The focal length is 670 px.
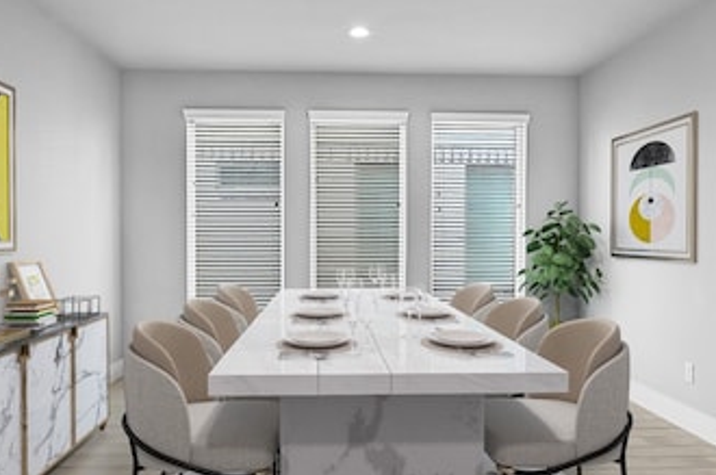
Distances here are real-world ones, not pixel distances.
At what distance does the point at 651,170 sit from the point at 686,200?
53 centimetres

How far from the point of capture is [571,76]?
20.4 ft

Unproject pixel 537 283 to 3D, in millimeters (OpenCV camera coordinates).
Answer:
(1546, 395, 5809)

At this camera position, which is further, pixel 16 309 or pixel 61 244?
pixel 61 244

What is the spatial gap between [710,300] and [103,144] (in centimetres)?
456

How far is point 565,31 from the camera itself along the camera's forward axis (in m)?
4.83

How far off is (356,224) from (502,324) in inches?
108

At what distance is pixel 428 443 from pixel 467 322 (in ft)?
3.20

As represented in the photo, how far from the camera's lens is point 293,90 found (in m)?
6.01

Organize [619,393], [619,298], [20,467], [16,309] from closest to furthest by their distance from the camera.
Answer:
[619,393] → [20,467] → [16,309] → [619,298]

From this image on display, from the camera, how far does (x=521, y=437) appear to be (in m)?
2.32

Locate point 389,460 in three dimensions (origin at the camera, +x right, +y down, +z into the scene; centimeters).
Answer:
(10, 72, 216)

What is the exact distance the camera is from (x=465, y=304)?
4.34 m

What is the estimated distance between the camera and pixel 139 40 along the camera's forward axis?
5003 millimetres

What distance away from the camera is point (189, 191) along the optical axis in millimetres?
6017

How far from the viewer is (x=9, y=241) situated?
374cm

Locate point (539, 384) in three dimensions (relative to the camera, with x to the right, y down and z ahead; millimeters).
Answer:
(511, 417, 1893)

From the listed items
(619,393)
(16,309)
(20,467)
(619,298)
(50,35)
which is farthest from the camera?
(619,298)

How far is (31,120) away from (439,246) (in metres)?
3.57

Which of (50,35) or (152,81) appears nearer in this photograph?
(50,35)

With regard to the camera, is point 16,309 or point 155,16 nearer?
point 16,309

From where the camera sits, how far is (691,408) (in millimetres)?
4256

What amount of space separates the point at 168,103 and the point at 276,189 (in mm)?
1223
